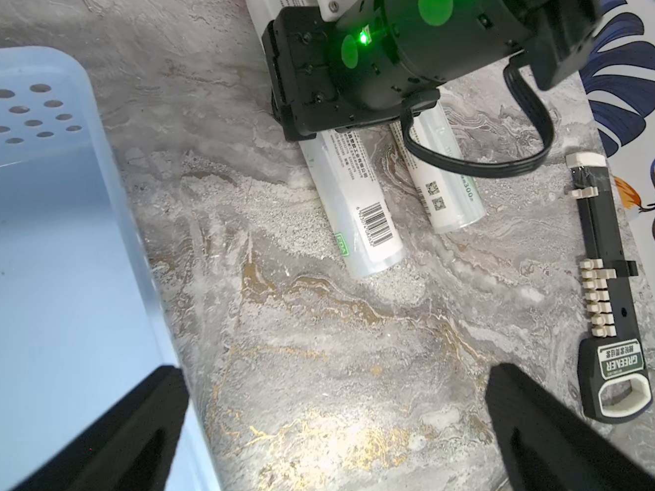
sensor-to-barcode roll @ <366, 223> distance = 25cm
the barcode roll @ <366, 223> lateral position vs fingertips = right: 2cm
